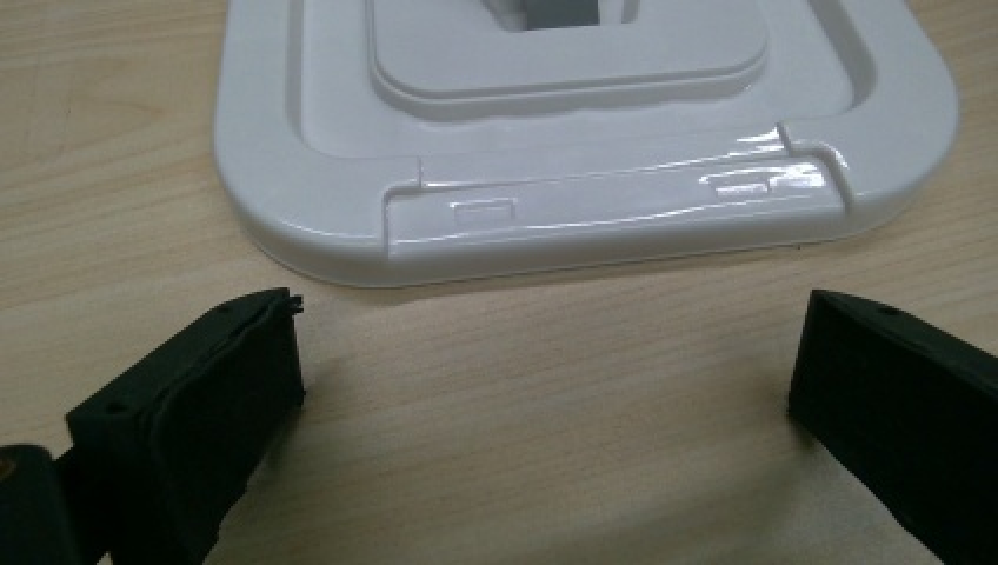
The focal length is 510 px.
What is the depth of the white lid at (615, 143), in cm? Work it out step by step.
Physical span ≈ 15.8 cm
Opposite edges: (215, 143), (952, 143)
Span in pixels = 952 − 215 = 737 px
Distance = focal length × physical span ÷ span in pixels = 510 × 15.8 ÷ 737 = 10.9 cm
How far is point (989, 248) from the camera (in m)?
0.111
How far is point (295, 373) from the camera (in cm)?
8.1
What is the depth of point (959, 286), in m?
0.107
